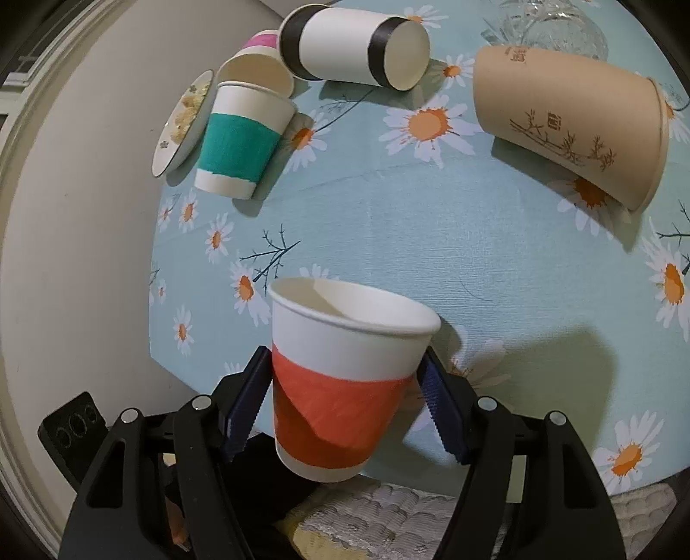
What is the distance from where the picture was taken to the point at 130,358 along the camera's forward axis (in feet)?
1.71

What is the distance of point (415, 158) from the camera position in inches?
5.49

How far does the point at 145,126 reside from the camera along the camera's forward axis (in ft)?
1.66

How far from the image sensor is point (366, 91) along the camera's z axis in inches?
6.31

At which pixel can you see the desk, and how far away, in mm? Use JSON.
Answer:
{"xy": [431, 241], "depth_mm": 134}

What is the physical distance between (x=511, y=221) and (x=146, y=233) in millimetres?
783

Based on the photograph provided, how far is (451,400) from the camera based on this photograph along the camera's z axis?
7.7 centimetres

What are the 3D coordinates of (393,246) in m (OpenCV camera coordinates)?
(0.029, -0.022, 0.145)

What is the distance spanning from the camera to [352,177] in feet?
0.53

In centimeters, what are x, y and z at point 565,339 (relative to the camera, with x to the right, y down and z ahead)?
(10.7, 2.5, 9.1)

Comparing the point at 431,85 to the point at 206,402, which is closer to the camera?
the point at 206,402

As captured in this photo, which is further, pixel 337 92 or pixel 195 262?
pixel 195 262

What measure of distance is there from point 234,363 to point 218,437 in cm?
17.2

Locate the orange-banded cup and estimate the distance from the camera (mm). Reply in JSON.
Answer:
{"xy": [340, 379], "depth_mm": 85}

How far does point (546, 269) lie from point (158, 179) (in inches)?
33.43

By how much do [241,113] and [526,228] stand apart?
0.651 feet

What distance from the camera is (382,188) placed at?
0.494ft

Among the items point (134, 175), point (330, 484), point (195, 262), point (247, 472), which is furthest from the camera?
point (134, 175)

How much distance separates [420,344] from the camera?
89mm
